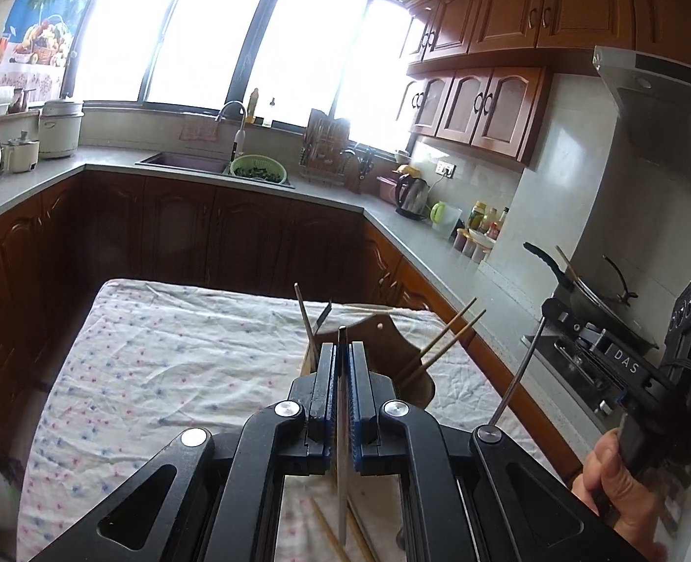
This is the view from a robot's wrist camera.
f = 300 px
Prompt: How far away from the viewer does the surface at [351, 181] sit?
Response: Its depth is about 1.77 meters.

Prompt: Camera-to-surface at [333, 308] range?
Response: About 0.67 meters from the camera.

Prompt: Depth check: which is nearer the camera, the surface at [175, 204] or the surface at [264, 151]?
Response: The surface at [175, 204] is closer.

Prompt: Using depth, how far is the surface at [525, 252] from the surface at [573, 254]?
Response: Roughly 0.20 meters.

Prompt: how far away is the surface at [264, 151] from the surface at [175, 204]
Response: That's roughly 0.71 meters.

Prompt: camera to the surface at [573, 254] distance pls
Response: 0.75 meters from the camera.

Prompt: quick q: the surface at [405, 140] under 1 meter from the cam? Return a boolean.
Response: False

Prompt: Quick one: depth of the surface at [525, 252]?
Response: Close to 0.94 meters.

